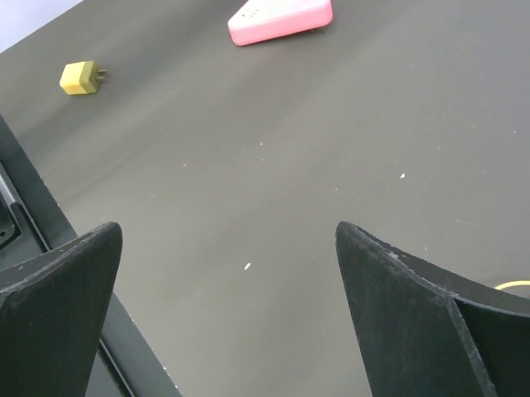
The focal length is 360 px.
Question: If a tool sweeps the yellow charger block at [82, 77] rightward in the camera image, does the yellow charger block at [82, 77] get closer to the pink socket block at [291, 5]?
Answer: yes

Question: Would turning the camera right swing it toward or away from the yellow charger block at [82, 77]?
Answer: away from

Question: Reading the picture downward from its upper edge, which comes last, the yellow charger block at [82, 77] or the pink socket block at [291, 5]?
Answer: the yellow charger block

